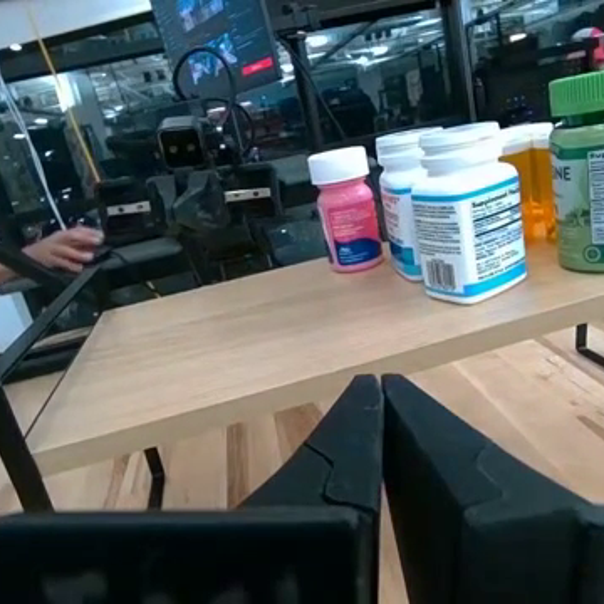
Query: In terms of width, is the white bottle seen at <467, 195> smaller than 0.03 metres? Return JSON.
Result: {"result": false}
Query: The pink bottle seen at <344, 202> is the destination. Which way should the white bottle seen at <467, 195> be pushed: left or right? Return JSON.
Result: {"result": "left"}
